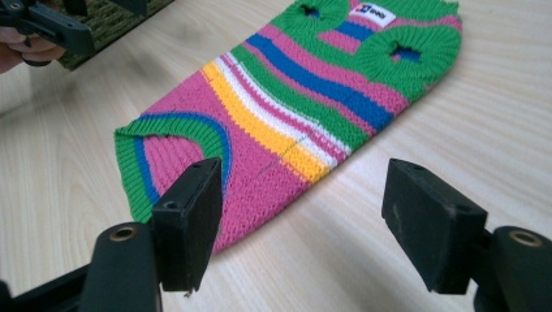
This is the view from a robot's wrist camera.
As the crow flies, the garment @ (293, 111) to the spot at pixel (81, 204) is one hundred eighty-three millimetres.
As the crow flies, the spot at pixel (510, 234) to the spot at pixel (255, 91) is one hundred eighty-six millimetres.
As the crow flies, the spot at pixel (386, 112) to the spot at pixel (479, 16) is one hundred fifteen millimetres.
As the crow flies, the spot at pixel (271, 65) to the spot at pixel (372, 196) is one hundred thirty-seven millimetres.
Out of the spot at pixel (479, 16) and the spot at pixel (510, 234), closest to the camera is the spot at pixel (510, 234).
